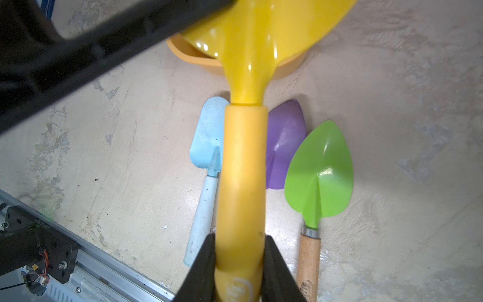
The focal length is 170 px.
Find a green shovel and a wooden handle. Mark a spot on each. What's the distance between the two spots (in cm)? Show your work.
Green shovel: at (319, 180), depth ~ 20.0 cm
Wooden handle: at (309, 251), depth ~ 18.5 cm
Difference across the image ~ 7.1 cm
Depth difference = 20.0 - 18.5 = 1.5 cm
Total distance = sqrt(difference across the image**2 + depth difference**2) = sqrt(7.1**2 + 1.5**2) = 7.3 cm
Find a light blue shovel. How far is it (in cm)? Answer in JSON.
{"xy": [207, 145], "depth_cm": 23.6}
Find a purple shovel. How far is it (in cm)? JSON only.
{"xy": [287, 133], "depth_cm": 20.5}
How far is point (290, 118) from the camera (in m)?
0.200
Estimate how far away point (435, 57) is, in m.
0.175
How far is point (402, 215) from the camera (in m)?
0.181
